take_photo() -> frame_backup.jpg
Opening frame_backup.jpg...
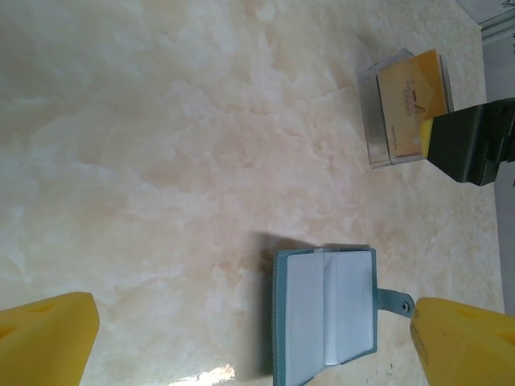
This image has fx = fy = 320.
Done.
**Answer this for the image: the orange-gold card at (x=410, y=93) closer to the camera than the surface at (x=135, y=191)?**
No.

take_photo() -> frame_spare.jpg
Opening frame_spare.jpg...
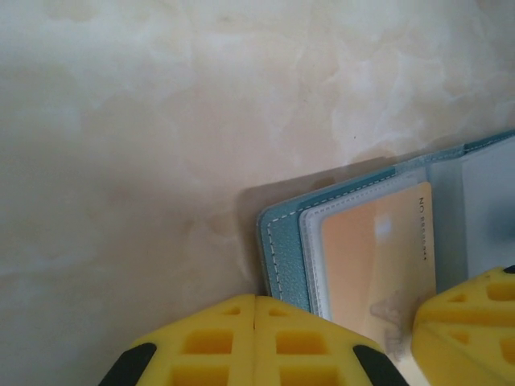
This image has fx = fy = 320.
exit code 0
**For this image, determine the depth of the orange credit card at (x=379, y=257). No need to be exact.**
The camera is separated from the orange credit card at (x=379, y=257) by 10 centimetres.

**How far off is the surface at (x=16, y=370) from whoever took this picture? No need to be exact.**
The depth of the surface at (x=16, y=370) is 7 centimetres.

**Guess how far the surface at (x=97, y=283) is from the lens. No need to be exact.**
The camera depth at the surface at (x=97, y=283) is 7 centimetres.

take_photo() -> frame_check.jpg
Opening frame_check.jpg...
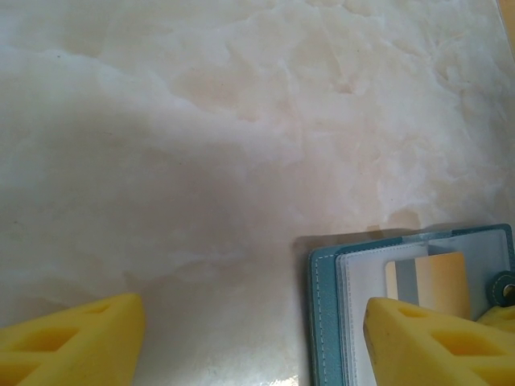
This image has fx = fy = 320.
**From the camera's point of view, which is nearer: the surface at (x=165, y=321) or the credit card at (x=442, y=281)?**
In the depth comparison of the surface at (x=165, y=321) and the credit card at (x=442, y=281), the closer one is the surface at (x=165, y=321).

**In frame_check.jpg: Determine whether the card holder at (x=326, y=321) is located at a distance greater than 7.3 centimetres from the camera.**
Yes.

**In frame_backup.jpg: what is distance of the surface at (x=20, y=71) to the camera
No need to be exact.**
The camera's distance to the surface at (x=20, y=71) comes out to 16 centimetres.

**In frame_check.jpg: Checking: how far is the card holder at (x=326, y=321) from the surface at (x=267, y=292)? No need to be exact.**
The estimated distance from the surface at (x=267, y=292) to the card holder at (x=326, y=321) is 3 centimetres.

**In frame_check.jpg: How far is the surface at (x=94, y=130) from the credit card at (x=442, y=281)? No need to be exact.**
distance from the surface at (x=94, y=130) to the credit card at (x=442, y=281) is roughly 16 centimetres

